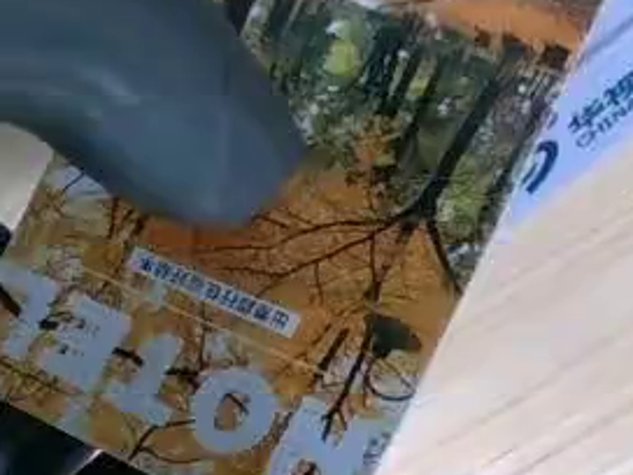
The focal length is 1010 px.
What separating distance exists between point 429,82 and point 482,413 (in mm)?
125

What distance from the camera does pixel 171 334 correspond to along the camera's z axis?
0.419ft

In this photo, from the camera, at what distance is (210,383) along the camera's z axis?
12.7 centimetres

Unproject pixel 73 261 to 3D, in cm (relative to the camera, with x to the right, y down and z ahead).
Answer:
(-3.1, 0.3, 12.8)

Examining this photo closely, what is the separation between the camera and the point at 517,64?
0.131 meters

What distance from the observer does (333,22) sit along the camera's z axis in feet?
0.428

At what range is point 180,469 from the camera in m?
0.126

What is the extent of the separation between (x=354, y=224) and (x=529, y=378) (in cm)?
11.9

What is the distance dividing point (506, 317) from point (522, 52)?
10.2 centimetres

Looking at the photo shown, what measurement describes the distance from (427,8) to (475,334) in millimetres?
108

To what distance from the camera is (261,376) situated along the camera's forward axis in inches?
5.02

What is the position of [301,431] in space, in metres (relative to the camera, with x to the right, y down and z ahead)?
(-0.002, 0.025, 0.127)

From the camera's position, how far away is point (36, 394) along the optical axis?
12.6cm

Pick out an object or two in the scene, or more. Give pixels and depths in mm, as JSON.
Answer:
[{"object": "card", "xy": [310, 201], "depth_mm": 129}]

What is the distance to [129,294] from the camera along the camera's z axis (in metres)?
0.128
